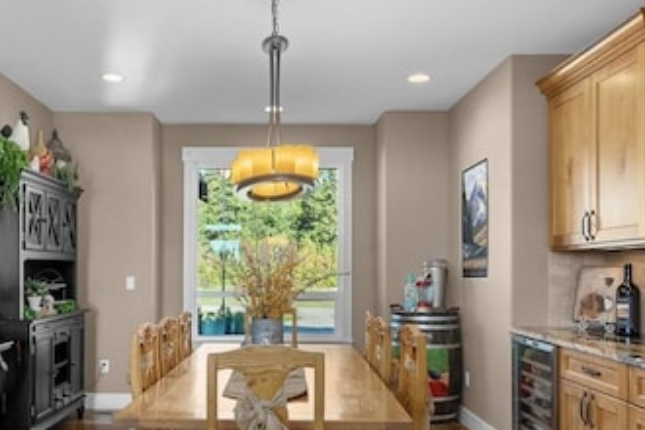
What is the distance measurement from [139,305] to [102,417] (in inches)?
40.0

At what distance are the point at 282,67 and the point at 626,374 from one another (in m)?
2.84

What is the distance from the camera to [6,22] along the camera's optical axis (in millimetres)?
3448

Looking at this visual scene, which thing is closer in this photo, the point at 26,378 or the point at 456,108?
the point at 26,378

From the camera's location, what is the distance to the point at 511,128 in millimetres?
4197

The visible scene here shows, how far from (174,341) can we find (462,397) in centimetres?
274

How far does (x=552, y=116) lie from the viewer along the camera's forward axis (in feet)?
13.7

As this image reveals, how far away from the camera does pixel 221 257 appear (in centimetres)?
587

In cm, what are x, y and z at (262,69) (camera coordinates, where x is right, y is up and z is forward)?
(-43, 102, 432)

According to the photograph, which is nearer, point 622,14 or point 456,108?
point 622,14

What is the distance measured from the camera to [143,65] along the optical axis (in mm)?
4199

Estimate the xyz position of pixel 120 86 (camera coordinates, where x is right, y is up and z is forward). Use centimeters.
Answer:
(-160, 100, 469)

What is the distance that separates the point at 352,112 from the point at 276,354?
395 centimetres

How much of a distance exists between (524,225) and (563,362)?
3.41 feet

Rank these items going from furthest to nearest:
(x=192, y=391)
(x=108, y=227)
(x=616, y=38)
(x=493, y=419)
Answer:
(x=108, y=227)
(x=493, y=419)
(x=616, y=38)
(x=192, y=391)

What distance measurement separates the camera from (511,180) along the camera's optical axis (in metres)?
4.18

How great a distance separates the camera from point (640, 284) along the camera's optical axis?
3720 millimetres

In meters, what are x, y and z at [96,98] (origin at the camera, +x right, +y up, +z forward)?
(-1.92, 0.97, 5.02)

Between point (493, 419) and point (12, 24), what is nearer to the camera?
point (12, 24)

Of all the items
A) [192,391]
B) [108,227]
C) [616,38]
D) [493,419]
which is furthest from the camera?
[108,227]

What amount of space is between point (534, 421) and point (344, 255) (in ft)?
8.71

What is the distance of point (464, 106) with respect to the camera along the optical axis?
5.22m

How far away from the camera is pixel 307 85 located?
4.73 m
